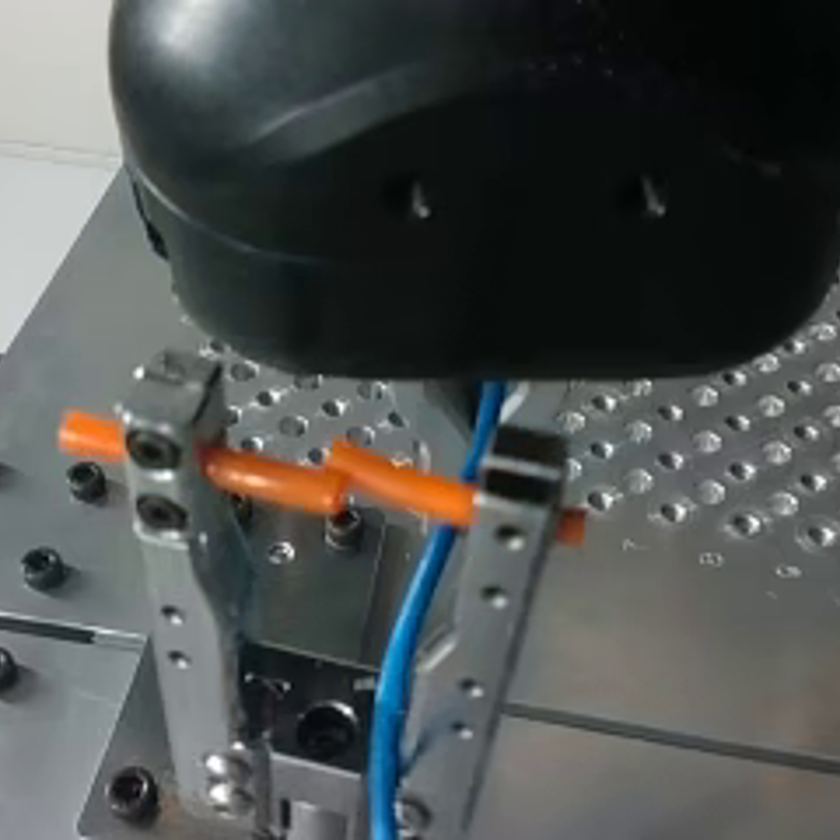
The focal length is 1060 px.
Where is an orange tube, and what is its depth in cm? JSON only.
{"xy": [278, 481], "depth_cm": 8.0}
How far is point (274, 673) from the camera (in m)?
0.114
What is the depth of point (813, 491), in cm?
30.6
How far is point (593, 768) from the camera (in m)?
0.245
